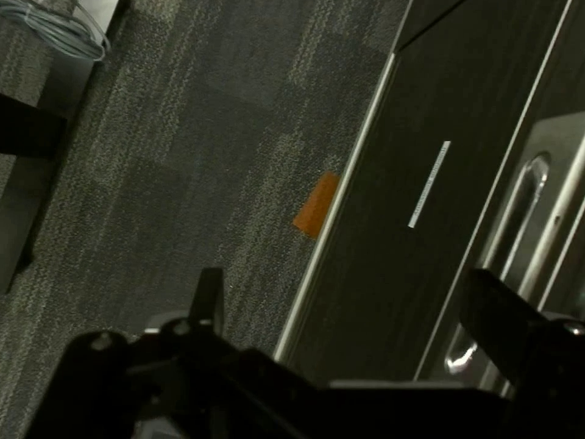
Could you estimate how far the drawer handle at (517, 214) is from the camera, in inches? 12.0in
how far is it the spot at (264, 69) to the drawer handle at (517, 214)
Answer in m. 0.709m
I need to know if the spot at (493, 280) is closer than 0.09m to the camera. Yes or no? no
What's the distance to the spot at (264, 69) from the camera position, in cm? 91.3cm
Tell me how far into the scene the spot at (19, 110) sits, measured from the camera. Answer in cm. 63.5cm
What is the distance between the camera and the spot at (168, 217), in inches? 35.9in
